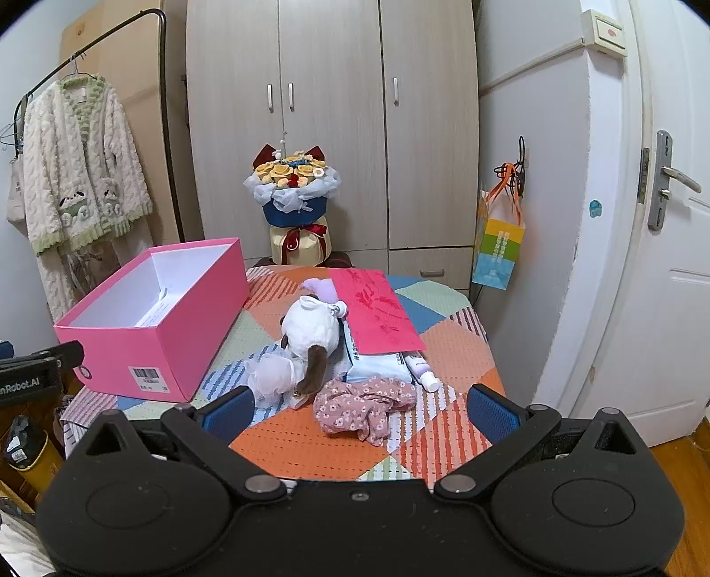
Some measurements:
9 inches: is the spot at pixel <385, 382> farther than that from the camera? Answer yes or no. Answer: yes
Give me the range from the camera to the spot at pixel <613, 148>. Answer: 17.9 inches
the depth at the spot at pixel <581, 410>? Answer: 29.6 inches
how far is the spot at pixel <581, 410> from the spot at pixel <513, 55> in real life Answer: 42.0 inches
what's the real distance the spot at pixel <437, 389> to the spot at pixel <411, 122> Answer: 39.2 inches
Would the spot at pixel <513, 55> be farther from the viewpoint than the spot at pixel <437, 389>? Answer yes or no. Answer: yes
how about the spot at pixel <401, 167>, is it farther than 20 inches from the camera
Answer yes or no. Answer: yes
